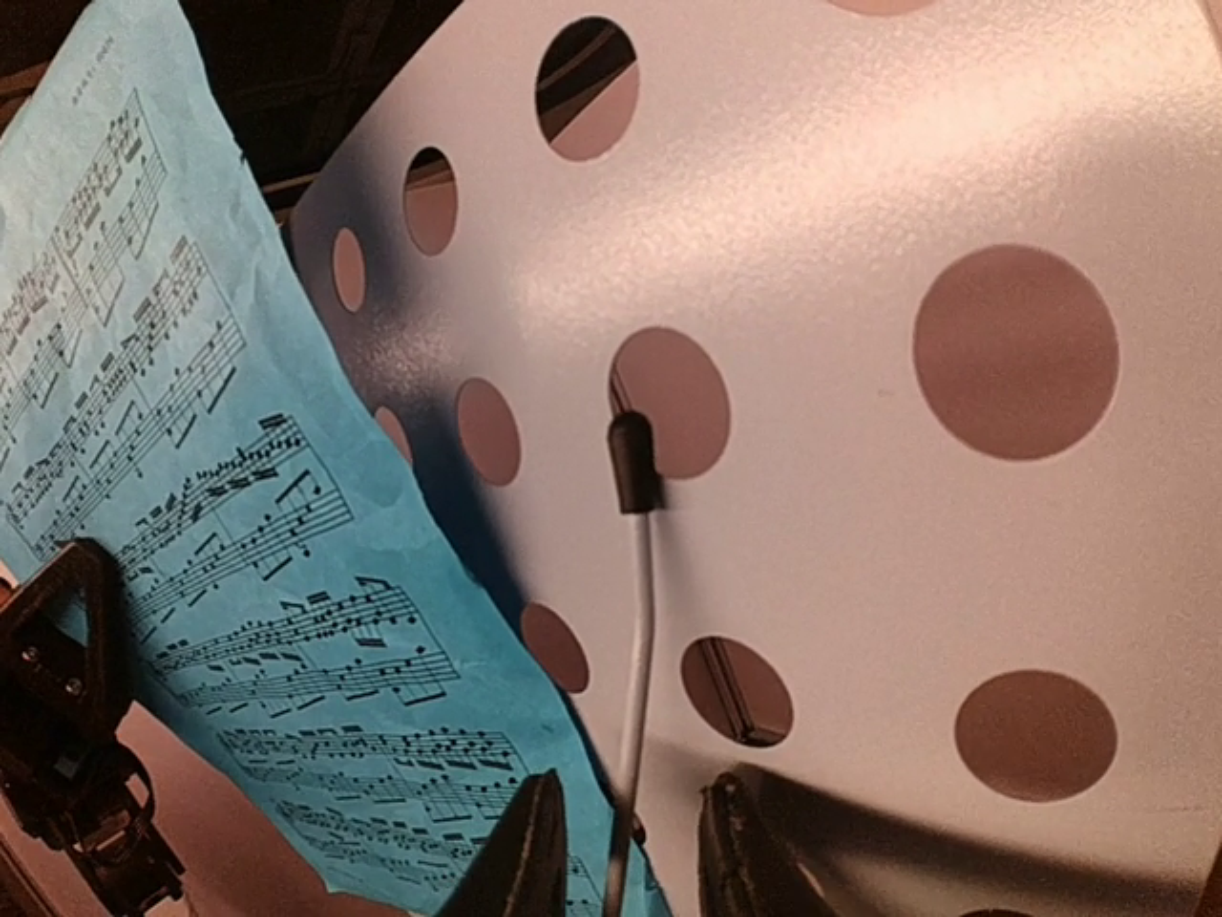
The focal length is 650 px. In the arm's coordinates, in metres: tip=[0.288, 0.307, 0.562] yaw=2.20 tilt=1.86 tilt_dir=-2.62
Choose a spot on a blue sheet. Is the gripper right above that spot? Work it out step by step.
Blue sheet: pixel (319, 648)
Where the gripper would land: (631, 801)
Gap right in the image ~ -0.067 m
Gap up in the image ~ 0.047 m
Image right, in the arm's axes = (cos(yaw), sin(yaw)) = (cos(2.20), sin(2.20)) = (-0.589, 0.808)
Image up, in the arm's axes = (-sin(yaw), cos(yaw)) = (-0.808, -0.589)
Move = gap right * image right + gap up * image up = -0.067 * (-0.589, 0.808) + 0.047 * (-0.808, -0.589) = (0.001, -0.082) m
Target = tip + move = (0.288, 0.307) + (0.001, -0.082) = (0.289, 0.225) m
Distance to move = sqrt(0.001**2 + (-0.082)**2) = 0.082 m
Lined up (within 0.02 m)? 0.082 >= 0.02, so no
